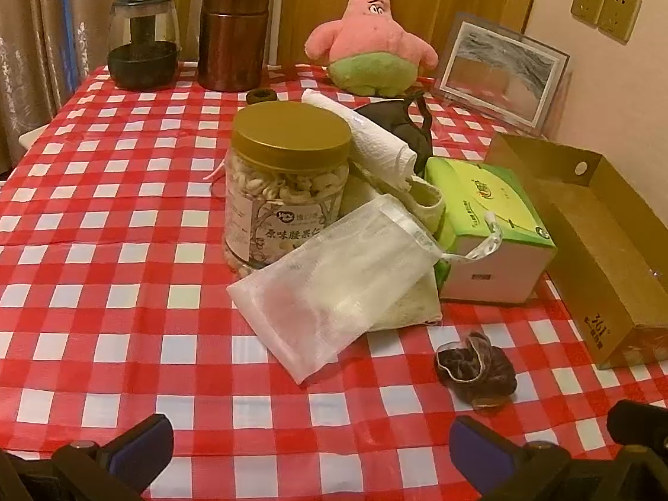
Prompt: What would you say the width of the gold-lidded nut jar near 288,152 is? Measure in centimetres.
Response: 8.8 centimetres

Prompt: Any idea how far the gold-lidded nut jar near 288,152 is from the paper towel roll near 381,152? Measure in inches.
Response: 3.2 inches

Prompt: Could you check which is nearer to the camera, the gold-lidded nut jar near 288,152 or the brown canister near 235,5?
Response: the gold-lidded nut jar

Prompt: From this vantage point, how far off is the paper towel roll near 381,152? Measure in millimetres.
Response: 327 millimetres

